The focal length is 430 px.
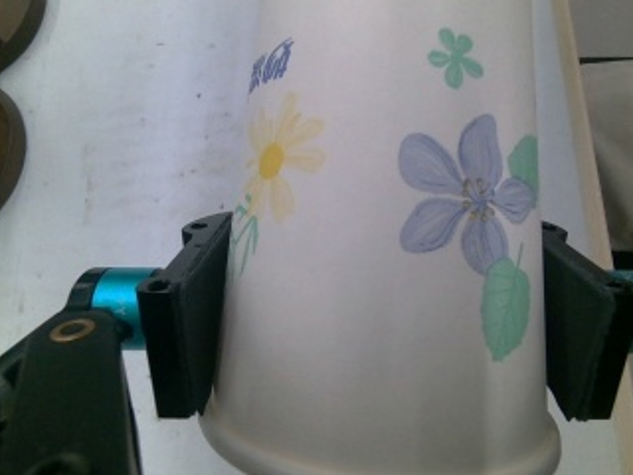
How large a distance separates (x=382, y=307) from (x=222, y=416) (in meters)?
0.032

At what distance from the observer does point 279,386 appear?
0.060 metres

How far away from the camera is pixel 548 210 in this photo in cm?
20.6

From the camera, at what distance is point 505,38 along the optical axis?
66 millimetres

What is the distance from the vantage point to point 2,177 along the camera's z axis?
243mm

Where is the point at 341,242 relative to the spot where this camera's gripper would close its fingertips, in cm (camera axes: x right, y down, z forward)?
(-1.1, -0.6, -5.6)

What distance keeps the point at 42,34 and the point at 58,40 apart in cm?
1.2

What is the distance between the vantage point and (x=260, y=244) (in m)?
0.061

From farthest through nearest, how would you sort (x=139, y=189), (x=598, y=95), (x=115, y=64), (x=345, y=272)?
1. (x=598, y=95)
2. (x=115, y=64)
3. (x=139, y=189)
4. (x=345, y=272)

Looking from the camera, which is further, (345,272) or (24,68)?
(24,68)

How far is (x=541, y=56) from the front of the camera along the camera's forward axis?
8.91 inches

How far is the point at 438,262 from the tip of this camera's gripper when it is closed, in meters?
0.056

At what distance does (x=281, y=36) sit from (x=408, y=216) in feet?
0.118

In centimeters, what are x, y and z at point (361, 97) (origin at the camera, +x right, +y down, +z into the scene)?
(0.6, -1.9, 5.9)

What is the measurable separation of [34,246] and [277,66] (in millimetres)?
232

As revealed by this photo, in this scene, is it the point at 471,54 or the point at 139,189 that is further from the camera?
the point at 139,189

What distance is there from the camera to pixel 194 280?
70 mm

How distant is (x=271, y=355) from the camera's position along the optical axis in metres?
0.060

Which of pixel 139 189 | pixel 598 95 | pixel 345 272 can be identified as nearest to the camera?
pixel 345 272

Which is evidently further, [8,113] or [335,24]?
[8,113]

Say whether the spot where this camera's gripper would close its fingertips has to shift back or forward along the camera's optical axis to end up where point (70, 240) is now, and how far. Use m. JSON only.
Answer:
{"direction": "forward", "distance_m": 0.126}

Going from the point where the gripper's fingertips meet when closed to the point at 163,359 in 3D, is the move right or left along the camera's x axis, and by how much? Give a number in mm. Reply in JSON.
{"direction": "left", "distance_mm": 38}

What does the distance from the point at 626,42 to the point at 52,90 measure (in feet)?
2.071

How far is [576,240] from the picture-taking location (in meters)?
0.202

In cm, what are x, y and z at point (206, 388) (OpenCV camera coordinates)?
(-1.9, 2.7, 7.7)

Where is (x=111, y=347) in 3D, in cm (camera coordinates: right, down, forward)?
(-3.0, 1.6, 6.3)

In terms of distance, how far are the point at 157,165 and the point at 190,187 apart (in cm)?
2.5
